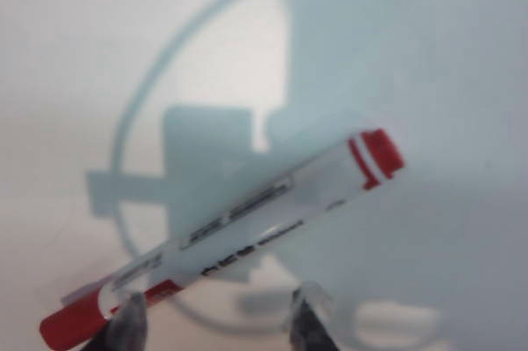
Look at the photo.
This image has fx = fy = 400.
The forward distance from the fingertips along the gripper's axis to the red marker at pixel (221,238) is 27 millimeters.
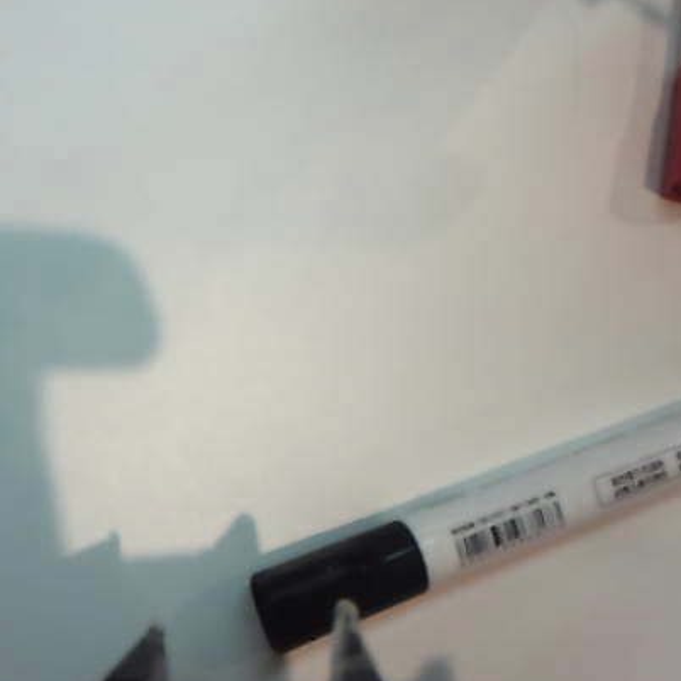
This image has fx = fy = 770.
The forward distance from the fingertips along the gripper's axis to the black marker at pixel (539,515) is 53 millimeters.
